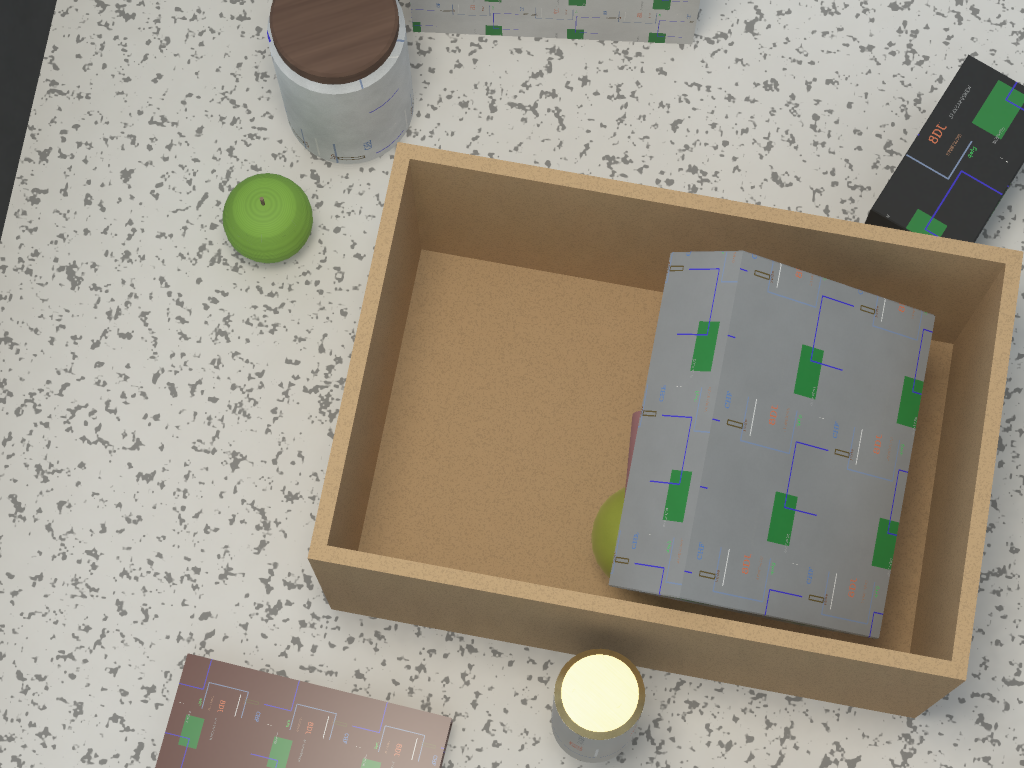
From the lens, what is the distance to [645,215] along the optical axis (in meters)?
1.37

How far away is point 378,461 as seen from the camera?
1473 mm

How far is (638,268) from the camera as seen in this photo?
1.47m

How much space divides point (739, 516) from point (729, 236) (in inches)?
7.69

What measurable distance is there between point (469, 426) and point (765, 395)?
0.864 feet

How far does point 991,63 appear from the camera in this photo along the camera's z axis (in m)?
1.55

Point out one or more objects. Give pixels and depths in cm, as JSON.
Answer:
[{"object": "box", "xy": [772, 444], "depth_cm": 128.6}, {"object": "can", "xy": [597, 705], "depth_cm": 129.9}]

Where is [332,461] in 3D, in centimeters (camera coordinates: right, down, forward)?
(-10.4, 4.5, 130.1)

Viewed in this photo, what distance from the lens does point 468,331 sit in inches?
58.92

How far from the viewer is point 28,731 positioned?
142.9cm

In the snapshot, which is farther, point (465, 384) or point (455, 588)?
point (465, 384)

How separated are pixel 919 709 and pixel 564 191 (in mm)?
390

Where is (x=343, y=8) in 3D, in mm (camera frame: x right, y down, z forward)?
(-105, -235, 1404)

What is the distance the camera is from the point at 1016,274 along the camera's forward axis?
133.1cm

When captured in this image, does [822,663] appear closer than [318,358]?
Yes

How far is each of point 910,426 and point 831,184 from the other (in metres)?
0.24

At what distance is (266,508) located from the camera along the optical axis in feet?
4.82
